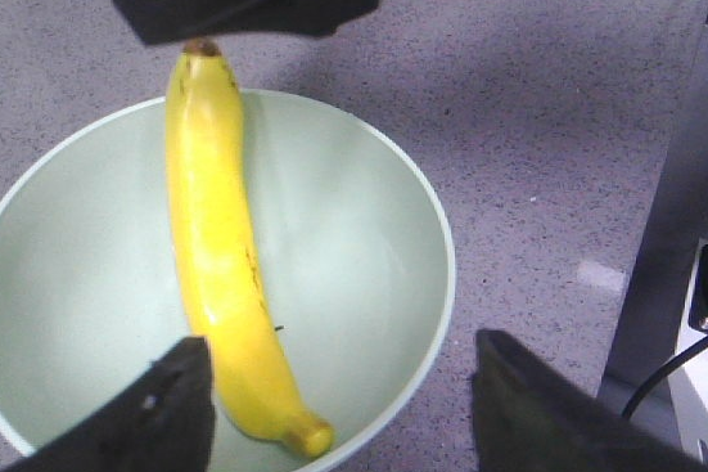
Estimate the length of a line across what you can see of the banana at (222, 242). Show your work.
Actual span ≈ 17.4 cm
Opposite edges: (174, 66), (278, 440)
Span in pixels = √((278 - 174)² + (440 - 66)²) = 388 px
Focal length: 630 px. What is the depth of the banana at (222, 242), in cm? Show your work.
Distance = focal length × actual span / span in pixels = 630 × 17.4 / 388 = 28.3 cm
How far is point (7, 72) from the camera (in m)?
0.449
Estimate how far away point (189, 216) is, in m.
0.289
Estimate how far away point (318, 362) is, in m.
0.307
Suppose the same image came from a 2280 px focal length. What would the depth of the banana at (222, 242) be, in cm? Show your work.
Distance = focal length × actual span / span in pixels = 2280 × 17.4 / 388 = 102.2 cm
